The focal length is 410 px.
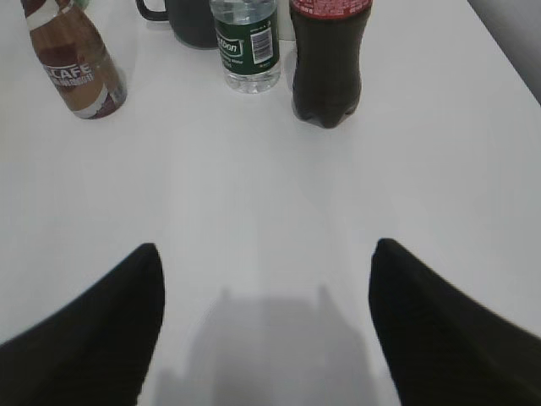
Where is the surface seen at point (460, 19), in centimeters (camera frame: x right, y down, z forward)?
(20.6, -18.5, 46.0)

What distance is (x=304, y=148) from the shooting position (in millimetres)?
369

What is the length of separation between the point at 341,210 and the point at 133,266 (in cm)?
24.2

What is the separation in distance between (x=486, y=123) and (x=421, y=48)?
115 mm

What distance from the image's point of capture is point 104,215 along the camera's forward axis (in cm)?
33.9

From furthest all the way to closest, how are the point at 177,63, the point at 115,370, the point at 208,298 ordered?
the point at 177,63, the point at 208,298, the point at 115,370

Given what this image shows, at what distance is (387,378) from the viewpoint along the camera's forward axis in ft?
0.842

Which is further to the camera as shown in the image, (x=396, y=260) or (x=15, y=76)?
(x=15, y=76)

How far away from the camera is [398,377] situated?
0.103 meters

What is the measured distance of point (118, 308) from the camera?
0.090 m

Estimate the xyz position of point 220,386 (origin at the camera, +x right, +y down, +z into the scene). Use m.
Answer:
(-0.033, 0.124, 0.260)

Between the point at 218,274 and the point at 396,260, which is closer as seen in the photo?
the point at 396,260

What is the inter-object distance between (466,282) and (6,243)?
346 millimetres

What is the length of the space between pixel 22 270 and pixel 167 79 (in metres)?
0.226

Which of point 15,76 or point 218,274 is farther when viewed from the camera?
point 15,76

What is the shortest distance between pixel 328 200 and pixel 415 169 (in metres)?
0.080

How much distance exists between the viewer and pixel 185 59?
0.453m

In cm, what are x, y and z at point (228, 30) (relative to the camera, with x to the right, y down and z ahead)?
(-3.8, -13.7, 36.3)

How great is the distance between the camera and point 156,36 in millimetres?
480

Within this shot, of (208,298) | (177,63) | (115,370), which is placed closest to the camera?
(115,370)

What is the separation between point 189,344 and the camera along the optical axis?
275mm

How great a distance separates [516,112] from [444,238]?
156 mm

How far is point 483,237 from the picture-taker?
0.309 metres
